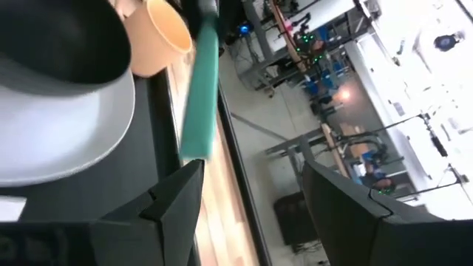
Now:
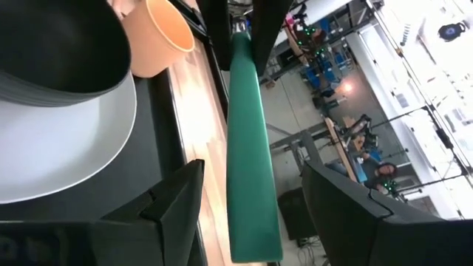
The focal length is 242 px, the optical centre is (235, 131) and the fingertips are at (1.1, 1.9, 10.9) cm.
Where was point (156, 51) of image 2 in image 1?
[155, 51]
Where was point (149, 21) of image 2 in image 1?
[149, 22]
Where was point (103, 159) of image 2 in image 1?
[101, 150]
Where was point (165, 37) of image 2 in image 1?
[163, 37]
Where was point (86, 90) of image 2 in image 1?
[87, 84]
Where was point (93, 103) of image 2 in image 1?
[93, 97]
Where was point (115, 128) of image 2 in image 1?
[114, 121]
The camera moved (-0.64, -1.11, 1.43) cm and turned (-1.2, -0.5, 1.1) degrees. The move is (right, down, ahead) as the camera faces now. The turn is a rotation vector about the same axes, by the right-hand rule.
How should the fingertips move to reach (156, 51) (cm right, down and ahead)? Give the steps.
Same point in image 1: (155, 51)
Lens distortion: small
With the camera's turn undone = (155, 51) rotated by (1.2, 0.5, -1.1) degrees = (155, 47)
Parallax in y = 47 - 51 = -4 px, too small to triangulate
Estimated depth ≈ 31.2 cm
Right of the camera = (x - centre x) * depth / focal length = (156 - 235) * 31.2 / 242 = -10.2 cm
Down from the camera = (y - centre y) * depth / focal length = (51 - 131) * 31.2 / 242 = -10.3 cm
Offset = (right, down, depth) - fingertips = (-10.2, -10.3, 31.2) - (1.1, 1.9, 10.9) = (-11.3, -12.2, 20.3) cm
Between the fingers? no
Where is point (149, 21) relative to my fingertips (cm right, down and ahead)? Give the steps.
Same point in image 1: (149, 22)
Lens distortion: small
With the camera's turn undone = (149, 22) rotated by (1.2, 0.5, -1.1) degrees = (148, 18)
Parallax in y = 18 - 21 = -3 px, too small to triangulate
Estimated depth ≈ 28.9 cm
Right of the camera ≈ -10.3 cm
Down from the camera ≈ -13.3 cm
Offset = (right, down, depth) - fingertips = (-10.3, -13.3, 28.9) - (1.1, 1.9, 10.9) = (-11.4, -15.2, 18.0) cm
Between the fingers? no
